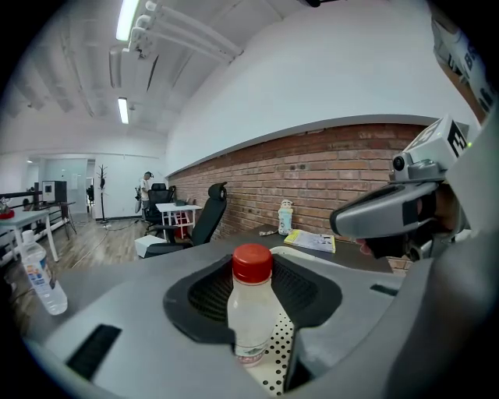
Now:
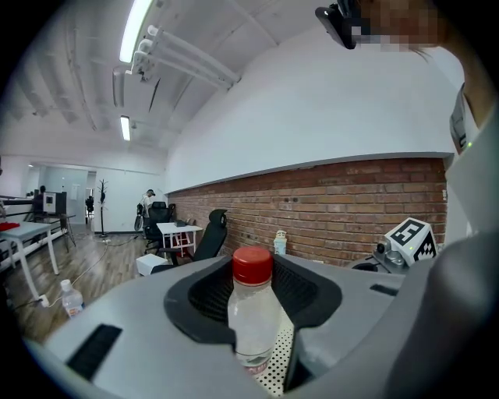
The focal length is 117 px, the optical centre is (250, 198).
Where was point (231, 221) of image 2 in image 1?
[231, 196]
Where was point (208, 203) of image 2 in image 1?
[208, 180]
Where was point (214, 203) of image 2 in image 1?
[214, 179]
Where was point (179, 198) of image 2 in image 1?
[179, 179]
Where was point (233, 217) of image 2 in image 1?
[234, 191]
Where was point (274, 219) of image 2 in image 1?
[279, 189]
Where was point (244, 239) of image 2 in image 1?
[245, 214]
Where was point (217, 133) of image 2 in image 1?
[218, 105]
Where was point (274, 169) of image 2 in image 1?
[279, 133]
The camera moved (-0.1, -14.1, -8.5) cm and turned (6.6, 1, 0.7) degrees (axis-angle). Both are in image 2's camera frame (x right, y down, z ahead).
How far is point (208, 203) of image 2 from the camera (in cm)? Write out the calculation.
Match in image 1: (208, 180)
Lens distortion: small
With the camera's turn undone = (208, 180) rotated by (-6.6, -1, -0.7) degrees = (206, 194)
Shift in y = 194 - 203 = -9 px, too small to triangulate
Depth ≈ 168.6 cm
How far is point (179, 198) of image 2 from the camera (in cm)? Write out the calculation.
Match in image 1: (179, 179)
Lens distortion: too large to triangulate
Depth ≈ 271.2 cm
